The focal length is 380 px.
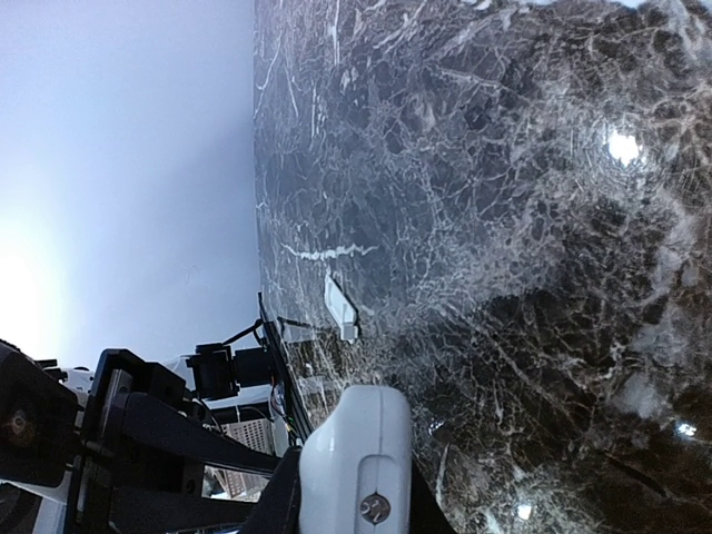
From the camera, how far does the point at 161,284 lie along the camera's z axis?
71.0cm

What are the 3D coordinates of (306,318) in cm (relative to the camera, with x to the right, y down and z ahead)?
(-3.7, 4.8, 35.7)

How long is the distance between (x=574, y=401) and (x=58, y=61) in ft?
2.87

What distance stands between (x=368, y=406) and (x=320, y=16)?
0.26 meters

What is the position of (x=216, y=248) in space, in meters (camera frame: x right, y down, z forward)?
(-0.255, -0.038, 0.723)

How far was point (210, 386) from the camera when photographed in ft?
1.72

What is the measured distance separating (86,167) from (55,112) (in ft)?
0.44

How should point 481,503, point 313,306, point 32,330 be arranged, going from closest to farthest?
point 481,503, point 313,306, point 32,330

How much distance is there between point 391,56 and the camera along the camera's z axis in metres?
0.15

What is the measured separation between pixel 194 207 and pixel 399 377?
2.049ft

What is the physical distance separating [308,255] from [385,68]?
7.51 inches

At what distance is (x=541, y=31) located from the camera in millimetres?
73

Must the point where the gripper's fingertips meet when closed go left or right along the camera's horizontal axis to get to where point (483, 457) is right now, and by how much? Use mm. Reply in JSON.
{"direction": "right", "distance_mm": 47}

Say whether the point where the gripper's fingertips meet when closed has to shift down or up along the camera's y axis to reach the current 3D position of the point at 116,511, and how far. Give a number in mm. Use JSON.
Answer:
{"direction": "down", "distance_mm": 38}

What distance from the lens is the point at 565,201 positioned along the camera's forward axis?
0.255ft

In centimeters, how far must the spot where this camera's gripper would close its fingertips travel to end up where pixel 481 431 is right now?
5.1

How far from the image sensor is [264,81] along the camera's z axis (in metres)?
0.49

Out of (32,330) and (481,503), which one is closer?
(481,503)

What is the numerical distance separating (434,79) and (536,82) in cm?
4.9

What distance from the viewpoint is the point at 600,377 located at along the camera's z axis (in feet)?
0.23

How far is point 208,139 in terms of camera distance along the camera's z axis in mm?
657

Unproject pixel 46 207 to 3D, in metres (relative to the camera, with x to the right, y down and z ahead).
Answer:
(-0.591, -0.119, 0.586)

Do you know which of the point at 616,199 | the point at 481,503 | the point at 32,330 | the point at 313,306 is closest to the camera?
the point at 616,199

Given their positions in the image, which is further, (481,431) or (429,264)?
(429,264)

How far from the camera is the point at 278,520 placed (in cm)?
6.1

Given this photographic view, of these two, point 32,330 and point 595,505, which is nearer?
point 595,505

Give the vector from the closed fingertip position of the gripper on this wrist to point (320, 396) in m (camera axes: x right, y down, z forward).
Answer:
(-0.023, 0.066, 0.242)
